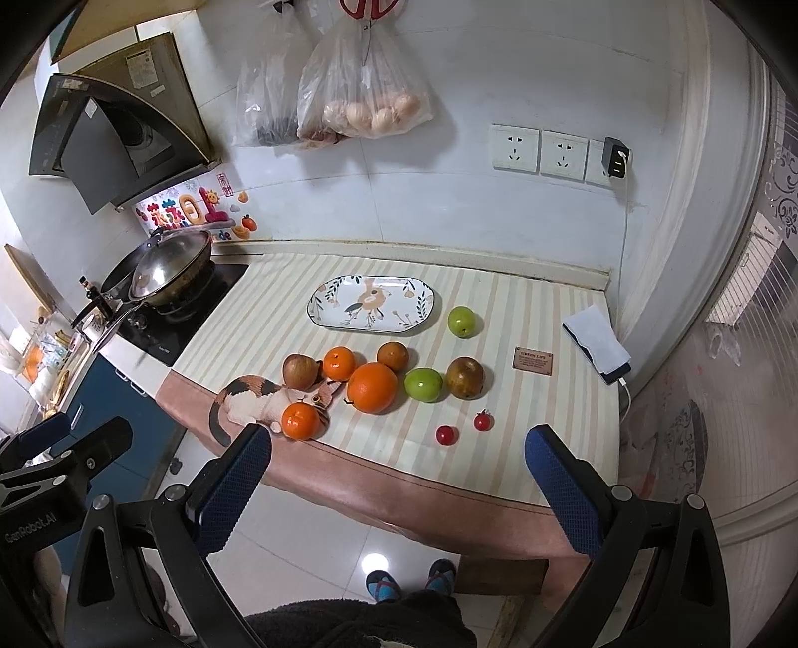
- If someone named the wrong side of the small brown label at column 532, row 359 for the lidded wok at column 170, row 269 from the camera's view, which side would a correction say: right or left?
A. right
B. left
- B
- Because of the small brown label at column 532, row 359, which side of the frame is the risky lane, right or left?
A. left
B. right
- B
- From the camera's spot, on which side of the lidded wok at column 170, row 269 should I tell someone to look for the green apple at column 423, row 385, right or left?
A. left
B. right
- B
